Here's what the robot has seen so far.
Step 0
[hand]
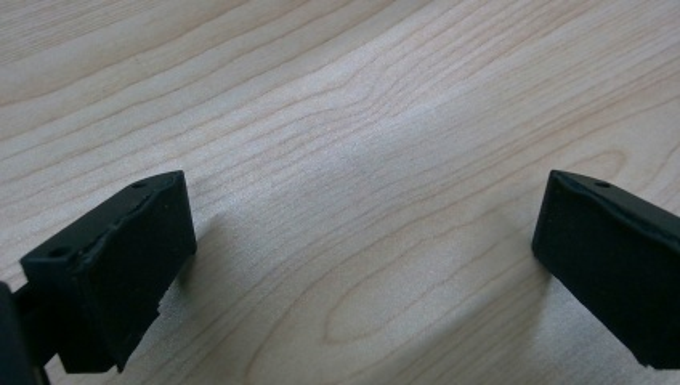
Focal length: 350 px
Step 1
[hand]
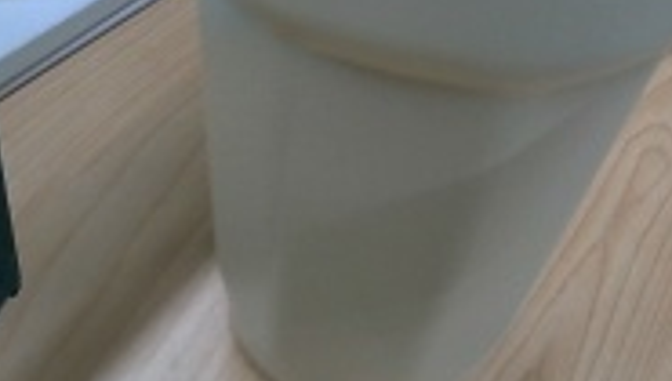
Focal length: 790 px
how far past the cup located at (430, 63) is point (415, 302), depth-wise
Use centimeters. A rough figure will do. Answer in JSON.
{"value_cm": 5}
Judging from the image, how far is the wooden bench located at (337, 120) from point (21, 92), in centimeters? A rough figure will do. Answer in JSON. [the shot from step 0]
{"value_cm": 11}
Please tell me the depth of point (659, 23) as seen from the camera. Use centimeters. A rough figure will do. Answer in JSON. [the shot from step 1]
{"value_cm": 10}
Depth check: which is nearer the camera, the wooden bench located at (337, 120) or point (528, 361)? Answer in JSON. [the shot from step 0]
{"value": "point (528, 361)"}
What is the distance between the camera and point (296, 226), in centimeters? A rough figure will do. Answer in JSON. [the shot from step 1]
{"value_cm": 14}
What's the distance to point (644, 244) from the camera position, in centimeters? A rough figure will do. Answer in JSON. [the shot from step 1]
{"value_cm": 23}
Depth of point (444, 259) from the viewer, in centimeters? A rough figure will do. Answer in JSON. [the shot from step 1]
{"value_cm": 14}
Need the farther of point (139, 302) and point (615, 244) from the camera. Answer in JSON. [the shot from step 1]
{"value": "point (615, 244)"}
